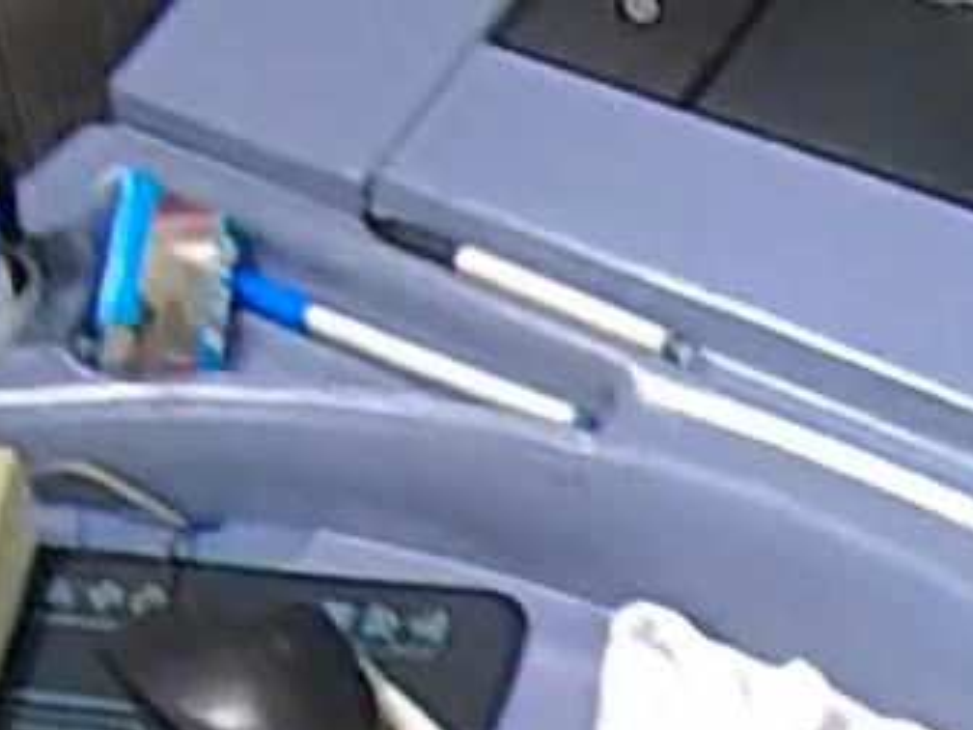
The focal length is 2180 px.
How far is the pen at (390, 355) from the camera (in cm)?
69.1
